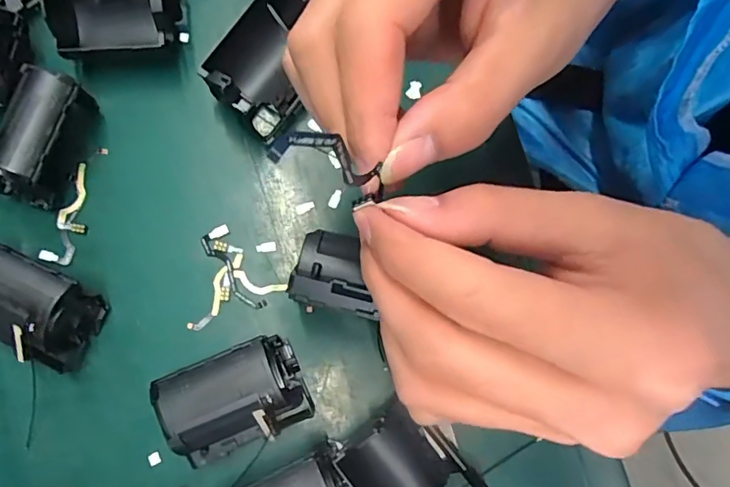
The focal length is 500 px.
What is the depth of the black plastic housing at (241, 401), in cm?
26.1
